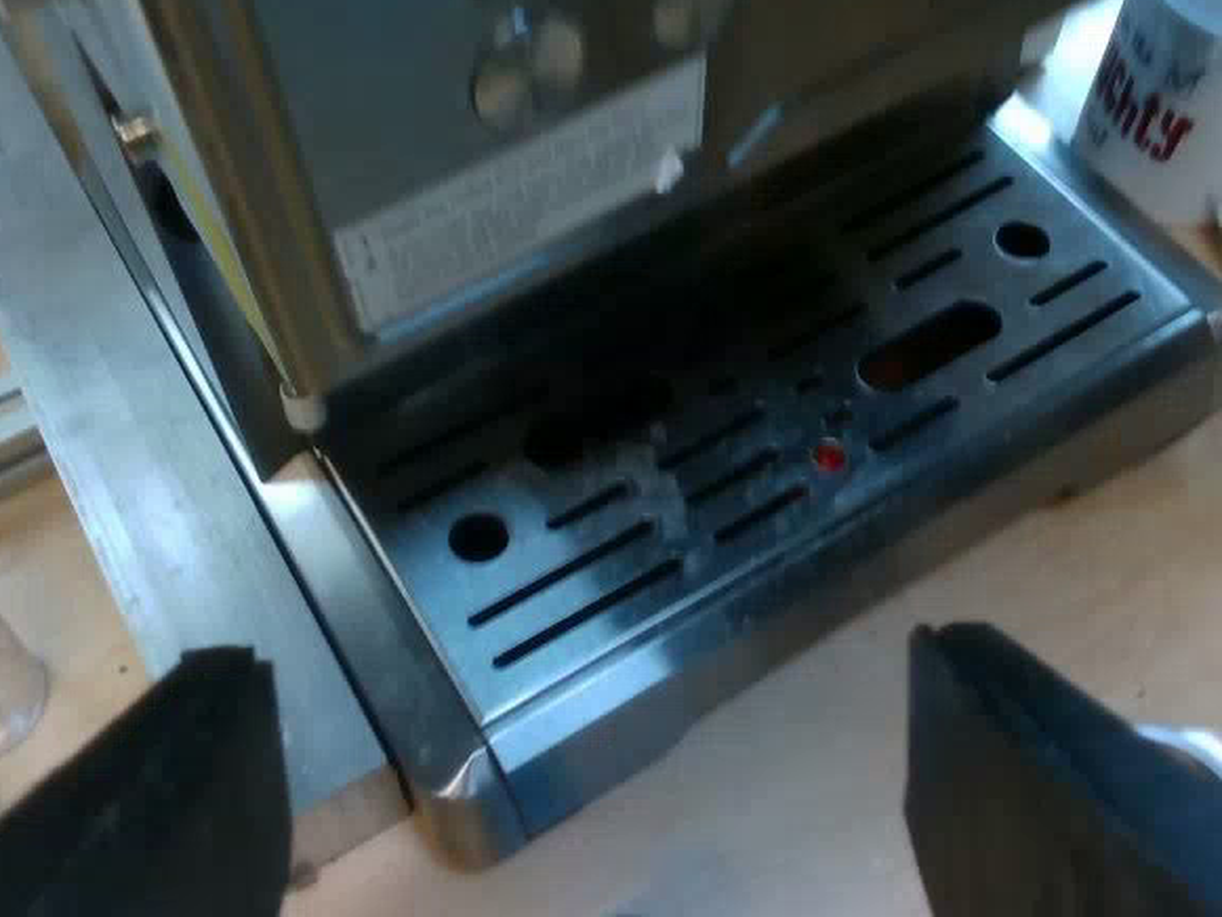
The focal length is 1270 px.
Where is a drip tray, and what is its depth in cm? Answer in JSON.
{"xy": [617, 526], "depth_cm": 40.0}
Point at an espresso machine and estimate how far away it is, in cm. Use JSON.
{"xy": [663, 280], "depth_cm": 45.1}
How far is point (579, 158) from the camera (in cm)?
21.2
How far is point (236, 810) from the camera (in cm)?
10.3
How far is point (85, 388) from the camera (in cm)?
44.1
